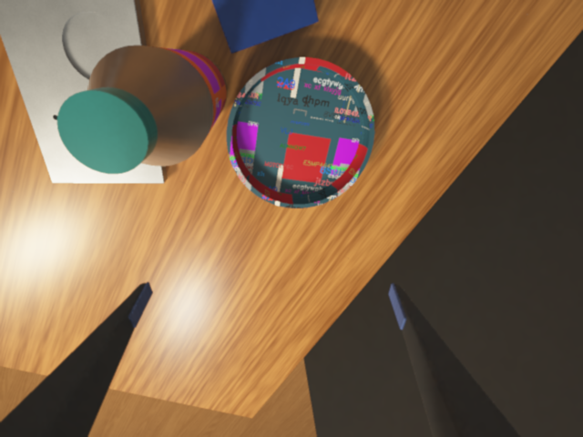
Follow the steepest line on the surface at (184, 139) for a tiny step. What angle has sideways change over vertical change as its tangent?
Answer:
~25 degrees
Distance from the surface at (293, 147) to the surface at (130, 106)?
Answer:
~8.2 inches
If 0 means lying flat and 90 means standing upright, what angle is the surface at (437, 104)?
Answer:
~0 degrees
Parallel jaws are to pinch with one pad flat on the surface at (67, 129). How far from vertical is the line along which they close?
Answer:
~0 degrees
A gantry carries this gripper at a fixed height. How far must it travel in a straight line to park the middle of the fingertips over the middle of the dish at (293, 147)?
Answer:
~1.8 inches
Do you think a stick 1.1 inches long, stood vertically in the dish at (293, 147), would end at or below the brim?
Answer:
no
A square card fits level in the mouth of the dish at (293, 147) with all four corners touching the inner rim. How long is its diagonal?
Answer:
~5.2 inches
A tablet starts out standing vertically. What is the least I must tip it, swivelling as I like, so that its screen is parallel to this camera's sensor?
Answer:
~61 degrees
